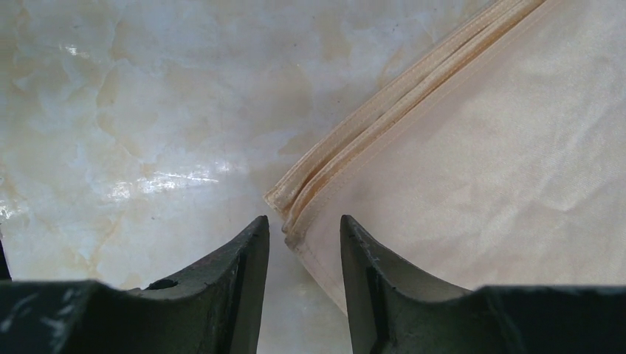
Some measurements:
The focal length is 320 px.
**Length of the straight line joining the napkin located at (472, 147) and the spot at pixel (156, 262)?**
0.177 metres

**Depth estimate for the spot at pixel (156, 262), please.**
0.156 metres

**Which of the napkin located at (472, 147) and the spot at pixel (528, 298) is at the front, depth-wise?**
the spot at pixel (528, 298)

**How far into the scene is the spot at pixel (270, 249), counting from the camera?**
0.164 metres

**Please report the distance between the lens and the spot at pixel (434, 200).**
0.175 metres

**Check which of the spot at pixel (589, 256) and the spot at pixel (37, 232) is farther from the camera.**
the spot at pixel (589, 256)

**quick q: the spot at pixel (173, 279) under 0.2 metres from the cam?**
yes

